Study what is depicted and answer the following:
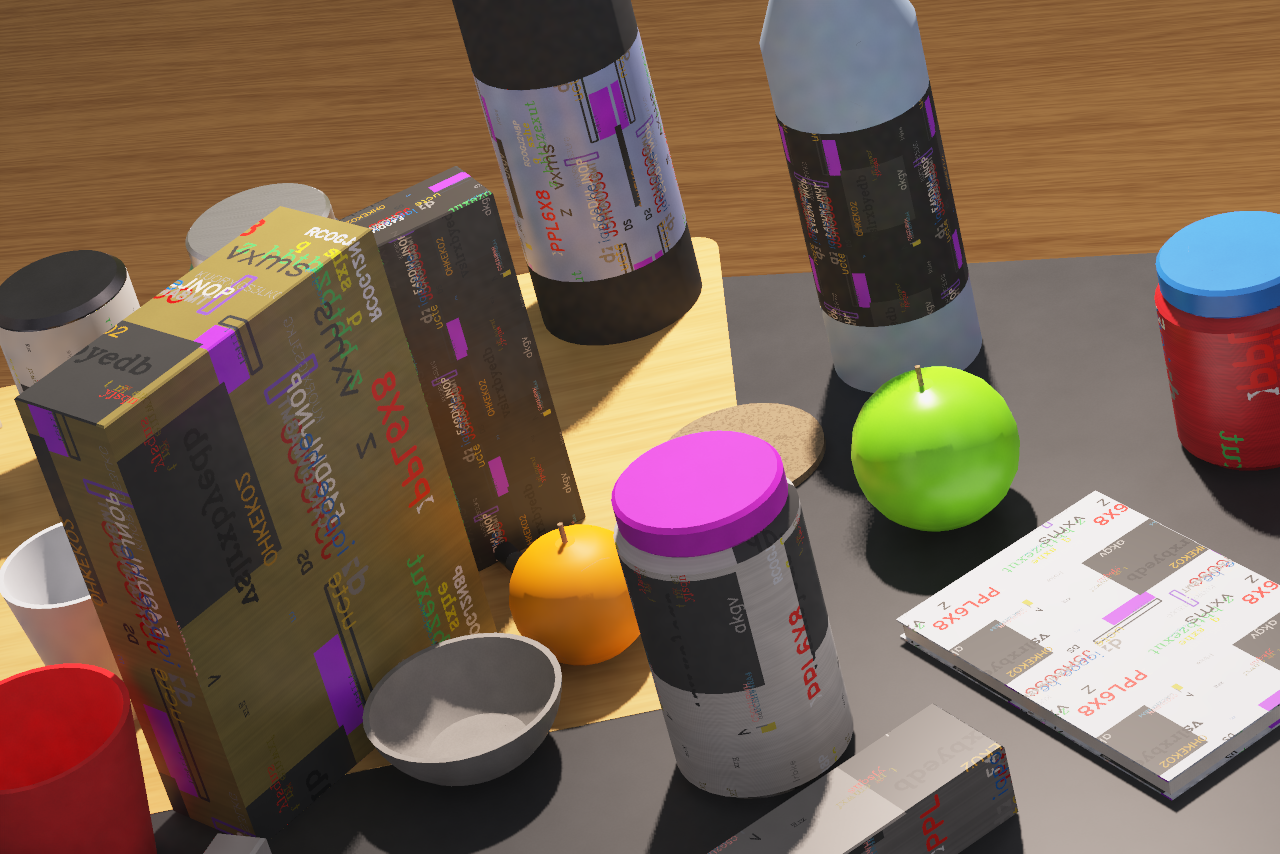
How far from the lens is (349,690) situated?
154.8cm

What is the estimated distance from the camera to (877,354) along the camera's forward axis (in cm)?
170.7

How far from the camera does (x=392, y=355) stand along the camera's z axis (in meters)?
1.523

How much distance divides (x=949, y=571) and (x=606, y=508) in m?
0.193

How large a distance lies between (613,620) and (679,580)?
148 mm

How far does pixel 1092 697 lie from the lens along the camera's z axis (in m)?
1.468

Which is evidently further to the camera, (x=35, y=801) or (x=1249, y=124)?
(x=1249, y=124)

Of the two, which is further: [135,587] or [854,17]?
[854,17]

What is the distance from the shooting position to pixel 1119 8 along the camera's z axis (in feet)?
11.673

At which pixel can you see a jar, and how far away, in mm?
(731, 614), 1419 mm

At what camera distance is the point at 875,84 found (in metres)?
1.626

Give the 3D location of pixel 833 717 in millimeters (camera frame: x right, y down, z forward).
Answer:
(82, 124, 1471)

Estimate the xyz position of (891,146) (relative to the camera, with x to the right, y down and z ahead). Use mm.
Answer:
(120, -134, 1645)

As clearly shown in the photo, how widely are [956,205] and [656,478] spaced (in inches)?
74.85

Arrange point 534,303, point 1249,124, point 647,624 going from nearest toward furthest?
1. point 647,624
2. point 534,303
3. point 1249,124

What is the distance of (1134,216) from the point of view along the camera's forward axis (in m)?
3.209

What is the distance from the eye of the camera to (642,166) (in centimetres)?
177.6

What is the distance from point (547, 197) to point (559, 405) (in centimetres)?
10.7
